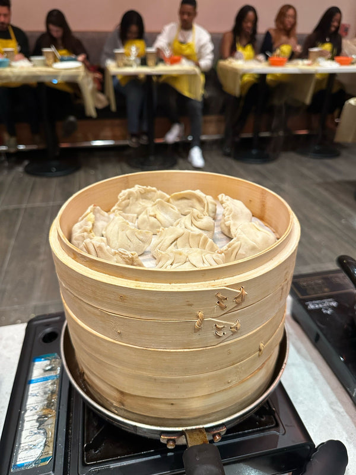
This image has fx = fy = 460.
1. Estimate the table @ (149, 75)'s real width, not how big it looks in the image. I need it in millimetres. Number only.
648
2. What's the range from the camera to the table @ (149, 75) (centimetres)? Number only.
340.3
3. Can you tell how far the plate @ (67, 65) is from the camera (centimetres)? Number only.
313.4
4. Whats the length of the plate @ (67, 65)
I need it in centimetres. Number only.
20.1
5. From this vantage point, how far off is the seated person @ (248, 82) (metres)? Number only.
3.906
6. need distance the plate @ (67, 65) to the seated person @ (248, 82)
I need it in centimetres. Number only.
155.7
